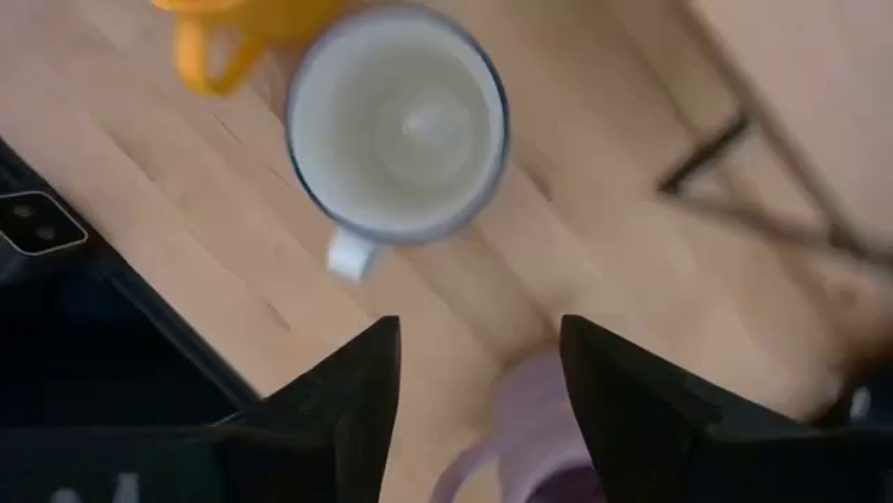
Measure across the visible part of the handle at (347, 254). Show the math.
Physical span ≈ 1.9 cm
Edge pixels: (329, 246), (371, 265)
Span in pixels = √((371 - 329)² + (265 - 246)²) = 46 px
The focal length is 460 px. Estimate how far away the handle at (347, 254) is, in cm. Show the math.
Depth = focal length · physical span / span in pixels = 460 · 1.9 / 46 = 19.0 cm
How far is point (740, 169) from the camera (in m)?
0.262
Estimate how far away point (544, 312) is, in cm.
28.9
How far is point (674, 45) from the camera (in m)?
0.251
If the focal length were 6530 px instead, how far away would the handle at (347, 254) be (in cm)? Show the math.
Depth = focal length · physical span / span in pixels = 6530 · 1.9 / 46 = 269.7 cm
